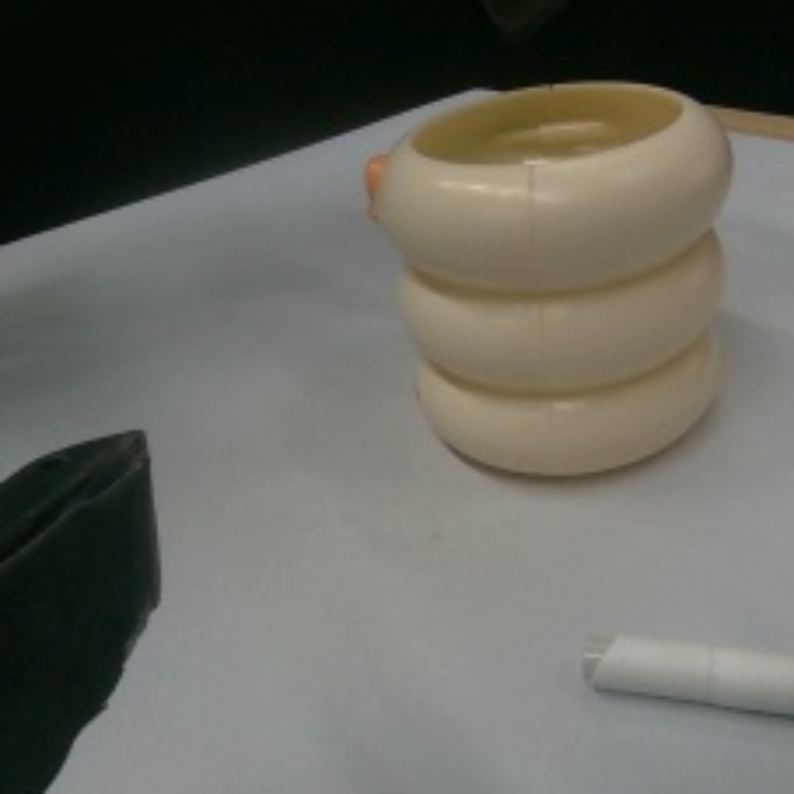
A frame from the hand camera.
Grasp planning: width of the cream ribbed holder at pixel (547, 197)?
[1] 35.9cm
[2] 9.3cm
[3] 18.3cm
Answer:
[2] 9.3cm
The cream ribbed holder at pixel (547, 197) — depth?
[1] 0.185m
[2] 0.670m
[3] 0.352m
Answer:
[1] 0.185m
